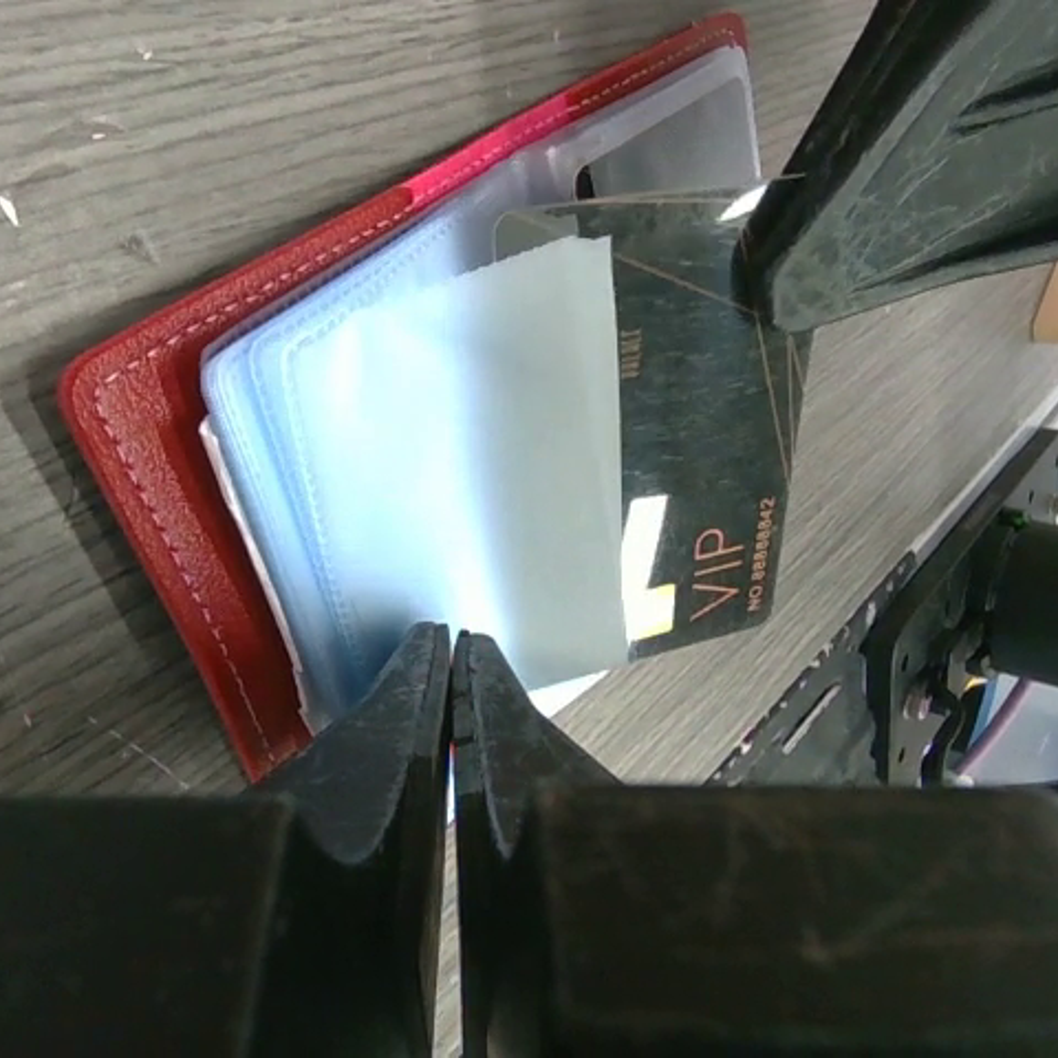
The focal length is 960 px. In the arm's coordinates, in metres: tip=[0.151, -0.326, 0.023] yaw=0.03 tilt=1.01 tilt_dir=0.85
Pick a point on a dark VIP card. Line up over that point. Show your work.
Dark VIP card: pixel (713, 369)
Spot straight below the gripper: (400, 635)
Offset right in the picture ~ 0.034 m
Offset up in the picture ~ 0.043 m
Picture right, in the arm's axes = (cos(yaw), sin(yaw)) = (cos(0.03), sin(0.03)) = (1.000, 0.030)
Picture up, in the arm's axes = (-sin(yaw), cos(yaw)) = (-0.030, 1.000)
Move = offset right * picture right + offset up * picture up = 0.034 * (1.000, 0.030) + 0.043 * (-0.030, 1.000) = (0.033, 0.044) m
Target = tip + move = (0.151, -0.326) + (0.033, 0.044) = (0.184, -0.282) m
Distance to move = sqrt(0.033**2 + 0.044**2) = 0.055 m
Lined up before moving (within 0.02 m)? 0.055 >= 0.02, so no
